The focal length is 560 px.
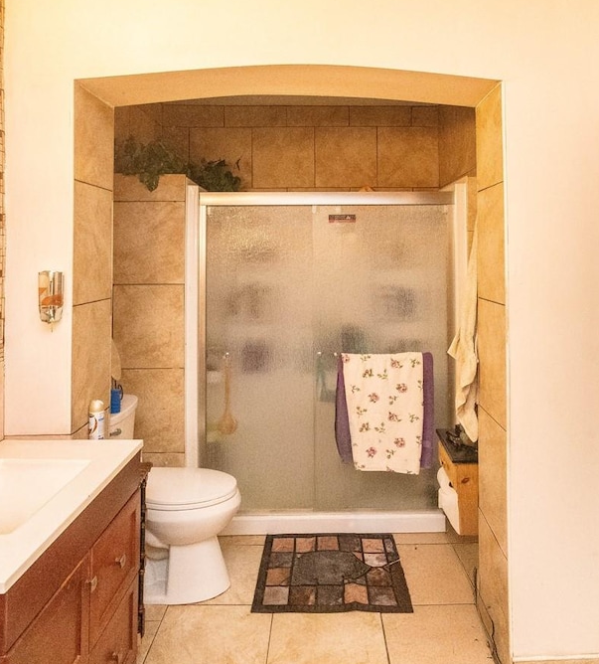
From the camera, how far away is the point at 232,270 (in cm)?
292

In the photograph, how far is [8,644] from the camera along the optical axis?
0.96 metres

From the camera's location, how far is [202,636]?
208cm

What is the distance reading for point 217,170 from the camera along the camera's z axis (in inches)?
132

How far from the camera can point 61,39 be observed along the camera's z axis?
1844 mm

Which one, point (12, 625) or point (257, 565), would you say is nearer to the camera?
point (12, 625)

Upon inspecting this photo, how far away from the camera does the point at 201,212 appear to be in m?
2.90

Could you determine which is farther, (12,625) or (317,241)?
(317,241)

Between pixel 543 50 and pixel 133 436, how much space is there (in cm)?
236

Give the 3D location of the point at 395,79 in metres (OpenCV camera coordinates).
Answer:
(0.33, -0.85, 1.92)

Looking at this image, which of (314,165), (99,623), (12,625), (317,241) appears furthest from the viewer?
(314,165)

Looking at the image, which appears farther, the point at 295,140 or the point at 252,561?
the point at 295,140

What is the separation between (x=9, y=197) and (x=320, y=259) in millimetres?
1510

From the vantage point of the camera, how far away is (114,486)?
1.49m

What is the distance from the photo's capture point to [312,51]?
1828 millimetres

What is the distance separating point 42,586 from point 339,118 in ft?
10.8

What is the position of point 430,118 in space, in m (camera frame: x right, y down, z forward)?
(0.85, -1.37, 3.66)

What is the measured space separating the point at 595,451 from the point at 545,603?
517 millimetres

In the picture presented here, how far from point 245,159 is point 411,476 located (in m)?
2.21

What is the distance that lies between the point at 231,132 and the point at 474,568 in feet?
9.48

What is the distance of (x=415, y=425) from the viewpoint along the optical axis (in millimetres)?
2839

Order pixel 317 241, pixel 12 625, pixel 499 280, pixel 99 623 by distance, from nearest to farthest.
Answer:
pixel 12 625 < pixel 99 623 < pixel 499 280 < pixel 317 241

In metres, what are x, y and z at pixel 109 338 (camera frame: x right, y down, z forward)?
(-0.73, 0.02, 2.16)
